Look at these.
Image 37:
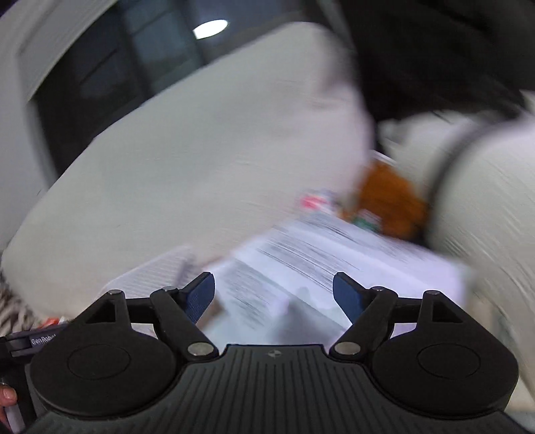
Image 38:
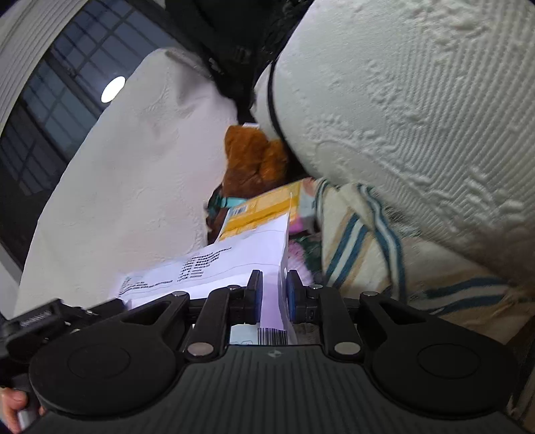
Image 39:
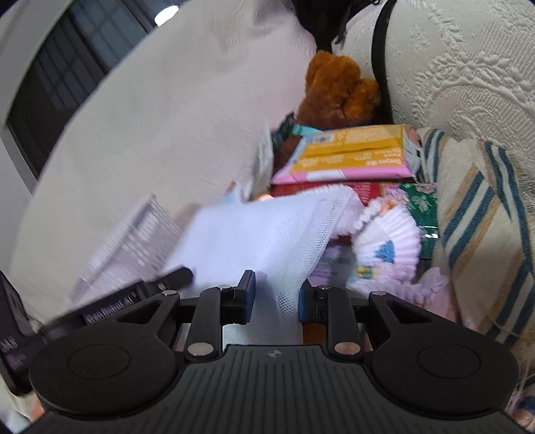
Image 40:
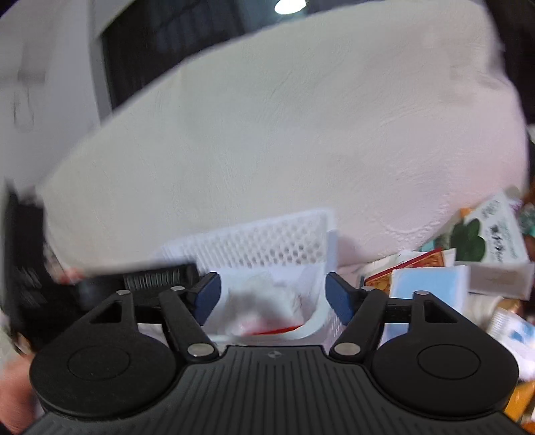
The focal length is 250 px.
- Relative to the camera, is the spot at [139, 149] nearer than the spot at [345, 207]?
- no
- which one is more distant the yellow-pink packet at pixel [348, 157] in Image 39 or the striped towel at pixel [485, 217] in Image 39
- the yellow-pink packet
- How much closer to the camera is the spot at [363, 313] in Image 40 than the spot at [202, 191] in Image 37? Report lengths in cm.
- 47.9 cm
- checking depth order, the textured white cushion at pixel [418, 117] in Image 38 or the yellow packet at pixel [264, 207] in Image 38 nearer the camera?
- the textured white cushion
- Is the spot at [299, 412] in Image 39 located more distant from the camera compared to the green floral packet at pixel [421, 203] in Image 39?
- no
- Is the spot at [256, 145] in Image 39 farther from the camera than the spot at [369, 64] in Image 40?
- yes
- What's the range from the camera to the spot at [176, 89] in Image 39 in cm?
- approx. 43.8 cm
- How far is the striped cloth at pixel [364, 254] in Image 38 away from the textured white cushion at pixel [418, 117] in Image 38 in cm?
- approx. 10.6 cm
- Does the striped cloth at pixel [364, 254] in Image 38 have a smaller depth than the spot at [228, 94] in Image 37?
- yes
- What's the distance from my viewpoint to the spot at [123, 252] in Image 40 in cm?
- approx. 67.5 cm
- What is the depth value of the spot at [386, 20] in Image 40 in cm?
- approx. 31.3 cm
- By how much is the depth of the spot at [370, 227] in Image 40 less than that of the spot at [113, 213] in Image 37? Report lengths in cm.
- 21.4 cm
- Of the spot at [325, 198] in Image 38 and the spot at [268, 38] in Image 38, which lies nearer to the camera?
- the spot at [325, 198] in Image 38
